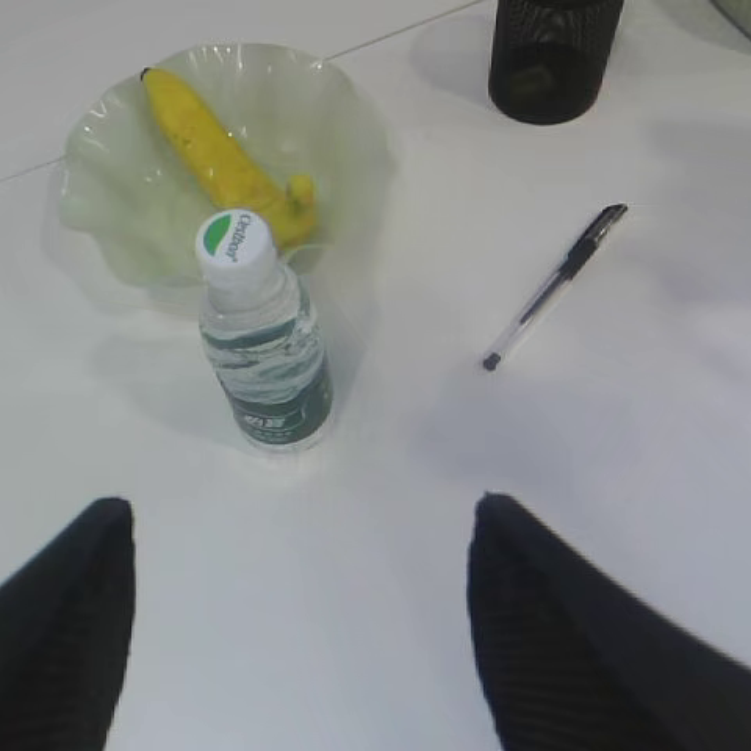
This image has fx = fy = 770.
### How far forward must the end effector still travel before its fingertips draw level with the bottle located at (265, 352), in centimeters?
23

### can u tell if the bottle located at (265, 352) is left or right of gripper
left

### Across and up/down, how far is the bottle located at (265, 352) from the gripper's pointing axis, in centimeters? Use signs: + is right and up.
[-1, -6]

